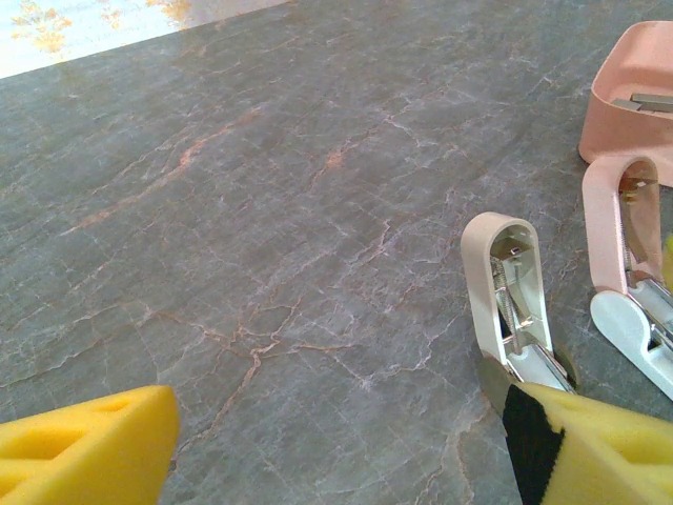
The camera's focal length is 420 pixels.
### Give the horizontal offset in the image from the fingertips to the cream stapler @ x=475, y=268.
49 mm right

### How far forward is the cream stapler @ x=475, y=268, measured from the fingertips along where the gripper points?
61 mm

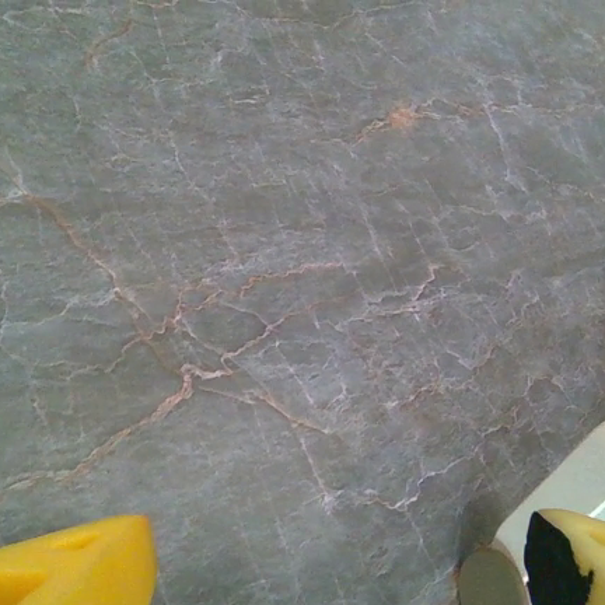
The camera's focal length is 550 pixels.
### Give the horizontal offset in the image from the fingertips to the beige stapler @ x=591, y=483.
62 mm right

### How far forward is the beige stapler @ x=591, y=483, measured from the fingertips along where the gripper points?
38 mm

